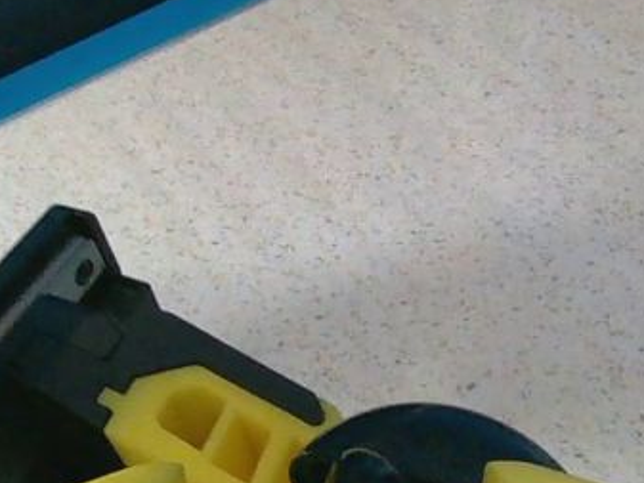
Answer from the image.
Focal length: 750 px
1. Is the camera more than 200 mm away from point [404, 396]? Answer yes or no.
Yes.
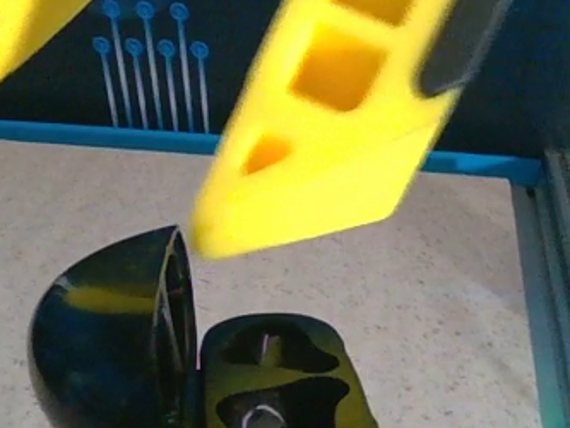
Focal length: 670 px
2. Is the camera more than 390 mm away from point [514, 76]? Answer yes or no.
Yes.
